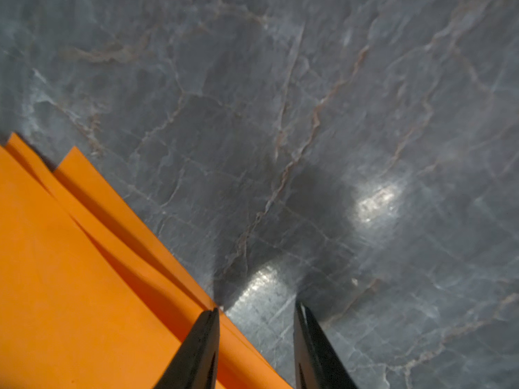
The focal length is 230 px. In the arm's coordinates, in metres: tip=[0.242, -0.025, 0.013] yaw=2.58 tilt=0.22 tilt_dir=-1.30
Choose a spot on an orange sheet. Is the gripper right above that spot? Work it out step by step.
Orange sheet: pixel (64, 305)
Going straight down, the gripper lands at: (256, 316)
Offset right in the image ≈ -0.098 m
Offset up in the image ≈ -0.009 m (measured in the arm's xy plane; from this camera angle, the point appears above the landing spot)
Image right, in the arm's axes = (cos(yaw), sin(yaw)) = (cos(2.58), sin(2.58)) = (-0.846, 0.533)
Image up, in the arm's axes = (-sin(yaw), cos(yaw)) = (-0.533, -0.846)
Move = offset right × image right + offset up × image up = -0.098 × (-0.846, 0.533) + (-0.009) × (-0.533, -0.846) = (0.088, -0.045) m
New position = tip + move = (0.242, -0.025) + (0.088, -0.045) = (0.330, -0.070) m
Length of the move = √(0.088² + (-0.045)²) = 0.099 m
Lined up (within 0.02 m)? 0.099 ≥ 0.02, so no
